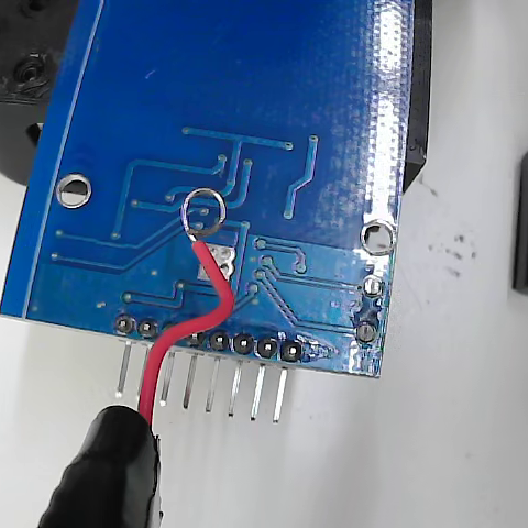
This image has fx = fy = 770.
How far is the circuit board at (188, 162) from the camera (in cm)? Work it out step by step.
Physical size ≈ 8.8 cm
Edge pixels: (39, 144), (401, 190)
Size in the image = √((401 - 39)² + (190 - 144)²) = 365 px
Depth = focal length × physical size / size in the image = 770 × 8.8 / 365 = 18.6 cm
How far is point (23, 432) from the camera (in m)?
0.245
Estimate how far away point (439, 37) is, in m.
0.272
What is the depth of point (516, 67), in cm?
26.8
